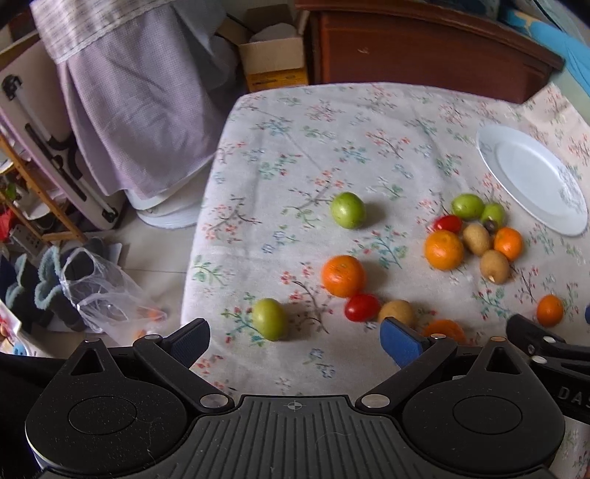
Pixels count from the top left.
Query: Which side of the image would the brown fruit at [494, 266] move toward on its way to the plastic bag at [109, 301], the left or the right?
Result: left
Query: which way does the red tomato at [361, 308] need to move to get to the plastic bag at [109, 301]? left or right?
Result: left
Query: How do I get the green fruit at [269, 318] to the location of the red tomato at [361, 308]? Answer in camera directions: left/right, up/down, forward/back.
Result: 6.4cm to the right, 0.5cm up and 0.4cm forward
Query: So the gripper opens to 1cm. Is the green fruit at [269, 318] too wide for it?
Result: yes
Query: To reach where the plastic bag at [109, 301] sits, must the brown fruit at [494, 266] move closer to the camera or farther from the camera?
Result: farther
